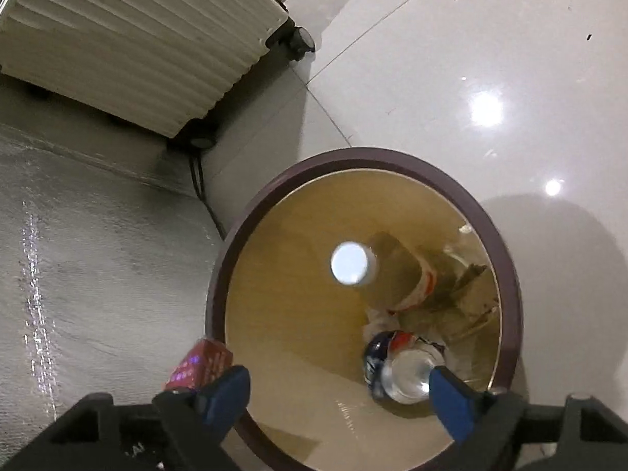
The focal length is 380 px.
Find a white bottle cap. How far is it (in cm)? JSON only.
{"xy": [352, 259], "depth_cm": 28.7}
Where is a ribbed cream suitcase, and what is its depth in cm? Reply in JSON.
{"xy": [141, 22], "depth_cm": 43.9}
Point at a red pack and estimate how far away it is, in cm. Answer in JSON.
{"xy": [209, 359], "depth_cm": 22.5}
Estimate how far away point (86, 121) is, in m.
0.516
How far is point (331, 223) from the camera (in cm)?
33.8
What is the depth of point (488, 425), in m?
0.076
